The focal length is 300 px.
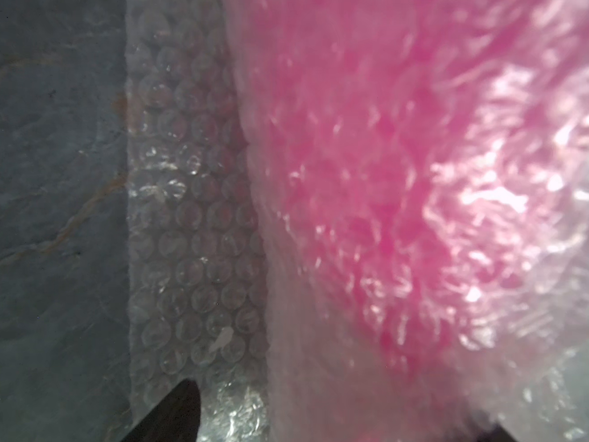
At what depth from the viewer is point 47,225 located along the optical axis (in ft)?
0.319

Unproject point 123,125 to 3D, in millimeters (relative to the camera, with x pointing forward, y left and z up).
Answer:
(101, 55, 29)

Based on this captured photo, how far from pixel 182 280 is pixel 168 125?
0.050 m

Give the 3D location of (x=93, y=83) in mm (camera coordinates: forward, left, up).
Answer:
(98, 62, 40)

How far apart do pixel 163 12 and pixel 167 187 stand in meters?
0.054

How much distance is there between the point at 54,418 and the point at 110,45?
113 mm

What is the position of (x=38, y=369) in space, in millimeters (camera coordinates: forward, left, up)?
(99, 80, -43)

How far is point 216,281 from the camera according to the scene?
0.365 ft

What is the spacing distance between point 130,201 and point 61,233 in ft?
0.070

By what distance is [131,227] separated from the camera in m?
0.103

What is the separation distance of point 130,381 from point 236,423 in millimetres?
41

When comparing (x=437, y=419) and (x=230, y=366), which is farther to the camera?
(x=230, y=366)

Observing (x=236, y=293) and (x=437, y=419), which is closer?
(x=437, y=419)

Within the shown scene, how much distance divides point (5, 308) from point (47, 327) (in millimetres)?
12

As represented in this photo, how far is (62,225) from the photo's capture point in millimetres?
98

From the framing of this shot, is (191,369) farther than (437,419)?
Yes

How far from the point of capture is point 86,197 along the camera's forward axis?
9.9cm

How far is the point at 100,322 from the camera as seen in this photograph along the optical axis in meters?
0.102

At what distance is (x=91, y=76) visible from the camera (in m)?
0.098

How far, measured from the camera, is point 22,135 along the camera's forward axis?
94mm

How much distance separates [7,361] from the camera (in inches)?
3.80
